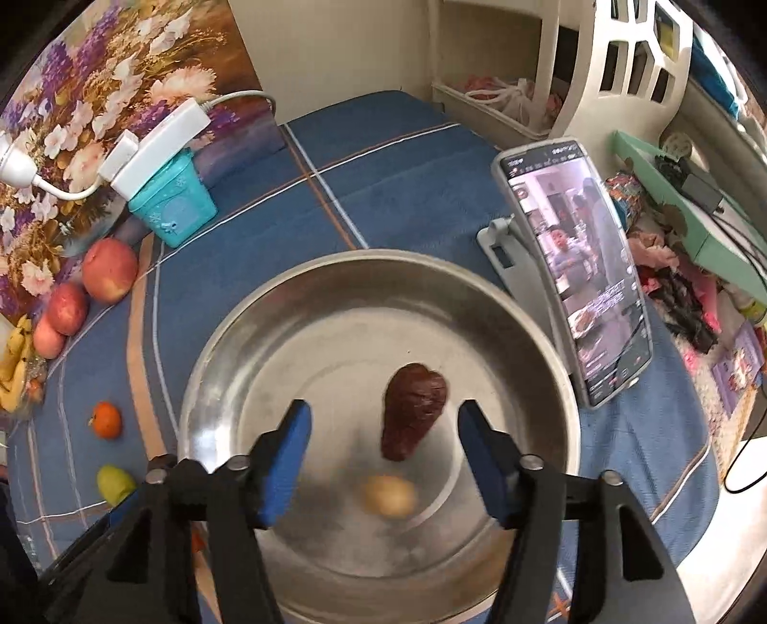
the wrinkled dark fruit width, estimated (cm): 2.9
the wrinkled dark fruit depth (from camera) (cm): 15.0
